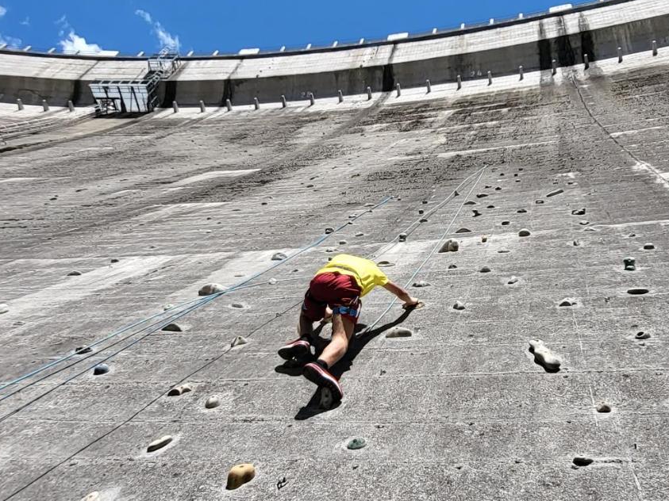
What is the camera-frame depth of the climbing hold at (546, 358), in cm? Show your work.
Edge pixels: (528, 342), (560, 370)
Actual size across the line of sight ≈ 32.4 cm
Size in the image = sqrt((560 - 528)^2 + (370 - 342)^2) = 43 px
Focal length ≈ 530 px
Distance from the camera = focal length * actual size / size in the image = 530 * 32.4 / 43 = 399.3 cm
